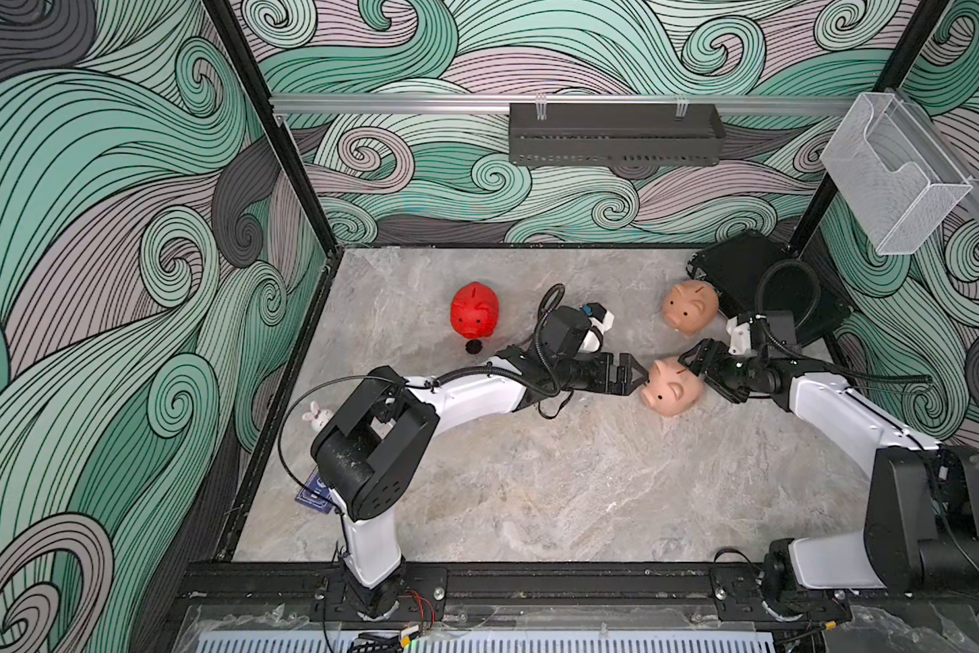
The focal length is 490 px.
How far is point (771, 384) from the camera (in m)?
0.661
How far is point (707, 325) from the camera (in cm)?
104.4
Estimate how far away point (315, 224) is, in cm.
119.4
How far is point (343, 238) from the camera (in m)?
1.262
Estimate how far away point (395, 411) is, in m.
0.527
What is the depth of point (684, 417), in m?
0.941
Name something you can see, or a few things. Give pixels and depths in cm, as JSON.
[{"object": "red piggy bank", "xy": [475, 313], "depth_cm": 100.3}]
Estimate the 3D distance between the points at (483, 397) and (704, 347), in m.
0.425
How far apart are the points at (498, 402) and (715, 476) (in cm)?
47.8
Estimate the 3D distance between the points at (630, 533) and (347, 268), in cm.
85.9
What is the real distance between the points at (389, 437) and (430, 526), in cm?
42.8
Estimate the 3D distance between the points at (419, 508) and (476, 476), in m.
0.107
